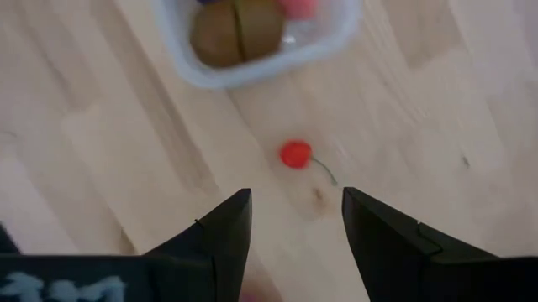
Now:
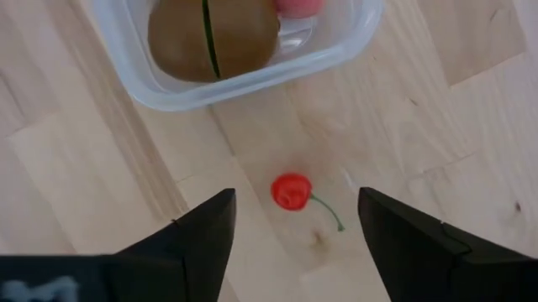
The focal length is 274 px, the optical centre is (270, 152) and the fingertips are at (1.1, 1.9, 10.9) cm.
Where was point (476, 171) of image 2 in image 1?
[433, 135]
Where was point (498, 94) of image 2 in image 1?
[446, 75]
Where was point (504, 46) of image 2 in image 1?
[447, 39]
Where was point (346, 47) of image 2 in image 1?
[336, 38]
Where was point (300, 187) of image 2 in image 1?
[302, 152]
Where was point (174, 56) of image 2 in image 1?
[210, 49]
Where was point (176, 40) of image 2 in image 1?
[212, 36]
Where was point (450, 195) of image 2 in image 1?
[416, 155]
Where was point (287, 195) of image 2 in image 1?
[291, 158]
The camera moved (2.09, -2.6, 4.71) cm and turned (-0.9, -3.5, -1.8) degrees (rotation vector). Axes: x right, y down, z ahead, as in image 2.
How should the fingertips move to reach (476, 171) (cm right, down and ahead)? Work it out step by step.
In image 1: (433, 135)
Lens distortion: small
Without the rotation = (433, 135) rotated by (0.9, 3.5, 1.8) degrees = (457, 136)
Parallax in y = 136 - 171 = -35 px
Pixels from centre = 136 - 152 = -16 px
Depth = (focal length × move down - pixels from centre × move ahead) / parallax = (274 × (-2.6) - (-16) × 4.71) / (-35) = (-712.4 - (-75.36)) / (-35) = -637.04 / (-35) = 18.2 cm
Right of the camera ≈ 13.9 cm
Down from the camera ≈ 1.3 cm
Offset = (right, down, depth) - fingertips = (13.9, 1.3, 18.2) - (1.1, 1.9, 10.9) = (12.8, -0.6, 7.3) cm
Between the fingers? no
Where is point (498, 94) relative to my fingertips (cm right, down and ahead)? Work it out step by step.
In image 1: (446, 75)
Lens distortion: small
Without the rotation = (446, 75) rotated by (0.9, 3.5, 1.8) degrees = (474, 73)
Parallax in x = 474 - 498 = -24 px
Pixels from centre = 474 - 270 = 204 px
Depth = (focal length × move right - pixels from centre × move ahead) / parallax = (274 × 2.09 - 204 × 4.71) / (-24) = (572.66 - 960.84) / (-24) = -388.18 / (-24) = 16.2 cm
Right of the camera ≈ 13.7 cm
Down from the camera ≈ -3.5 cm
Offset = (right, down, depth) - fingertips = (13.7, -3.5, 16.2) - (1.1, 1.9, 10.9) = (12.6, -5.4, 5.3) cm
Between the fingers? no
